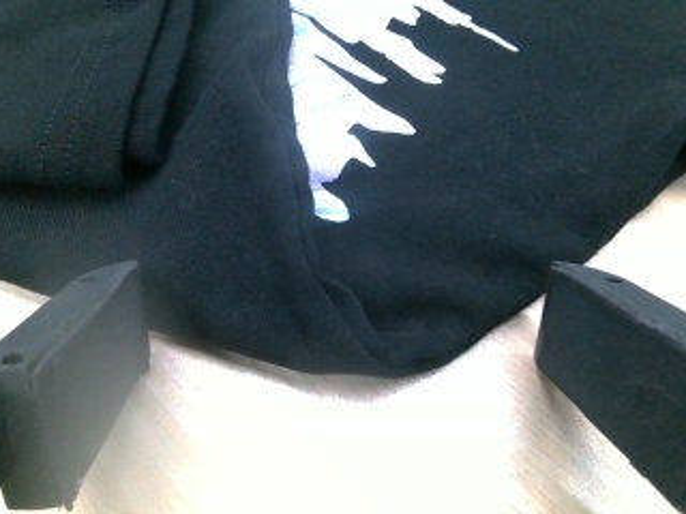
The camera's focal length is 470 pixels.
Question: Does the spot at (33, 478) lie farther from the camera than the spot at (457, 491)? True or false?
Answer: False

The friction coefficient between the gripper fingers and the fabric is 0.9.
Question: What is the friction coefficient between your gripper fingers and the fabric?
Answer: 0.9

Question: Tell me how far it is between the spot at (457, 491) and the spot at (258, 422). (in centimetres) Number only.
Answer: 4.0

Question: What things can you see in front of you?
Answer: I can see a piece of clothing with a printed design, the surface it lies on and my two gripper fingers.

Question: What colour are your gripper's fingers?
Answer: Dark grey or black.

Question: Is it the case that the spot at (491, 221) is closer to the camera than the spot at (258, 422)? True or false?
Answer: False

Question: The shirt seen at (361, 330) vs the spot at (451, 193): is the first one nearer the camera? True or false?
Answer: True

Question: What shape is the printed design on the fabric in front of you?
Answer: It is an irregular, jagged shape with pointed, splash-like streaks.

